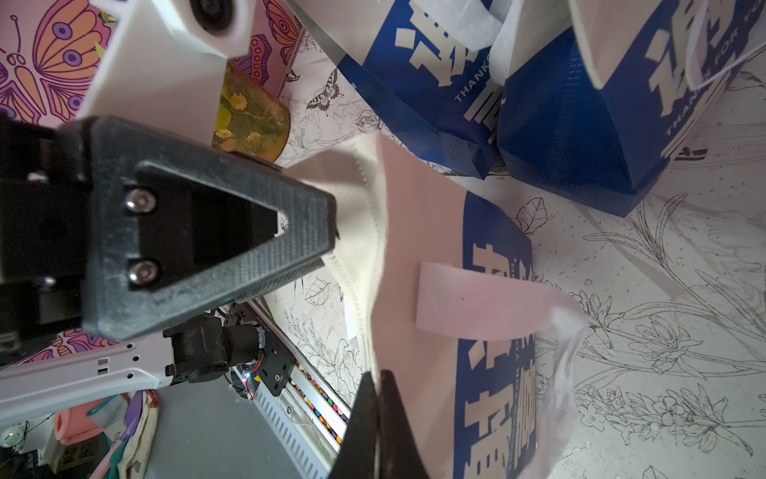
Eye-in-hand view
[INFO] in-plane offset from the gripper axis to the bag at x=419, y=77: 3.2 cm to the right, then 9.7 cm up
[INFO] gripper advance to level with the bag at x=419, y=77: 18.4 cm
